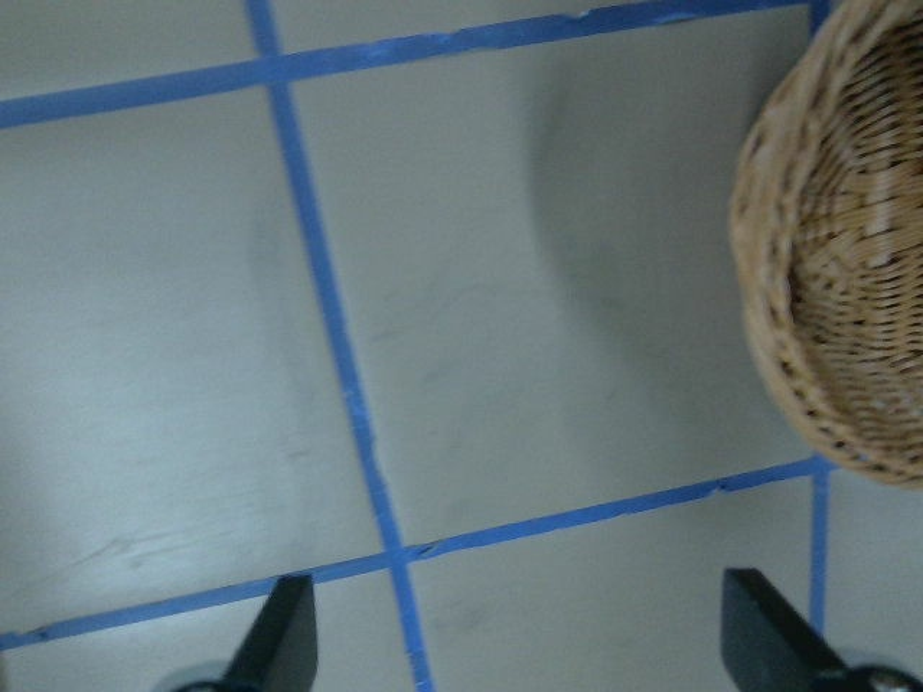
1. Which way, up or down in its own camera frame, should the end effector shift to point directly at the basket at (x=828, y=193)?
up
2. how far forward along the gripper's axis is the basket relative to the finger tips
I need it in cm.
roughly 15.9 centimetres
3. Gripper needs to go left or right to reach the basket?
right
